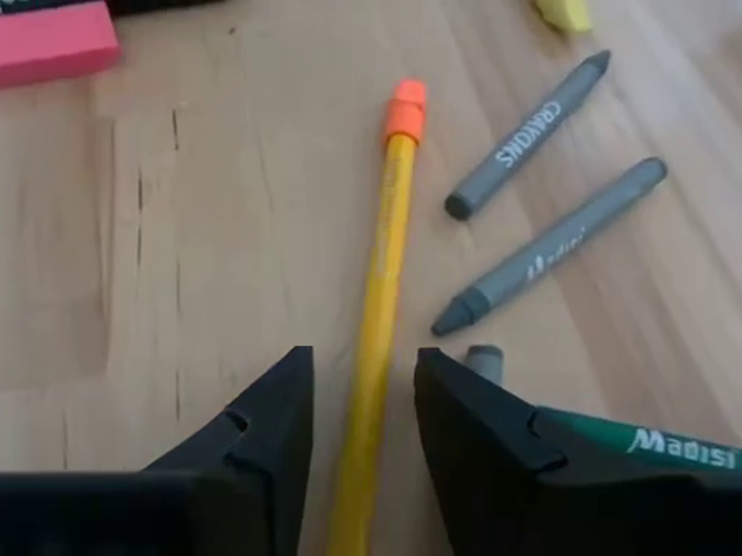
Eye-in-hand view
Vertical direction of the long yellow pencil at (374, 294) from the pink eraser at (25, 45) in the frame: down
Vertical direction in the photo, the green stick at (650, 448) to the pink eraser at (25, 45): up.
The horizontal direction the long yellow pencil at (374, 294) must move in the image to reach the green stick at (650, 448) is right.
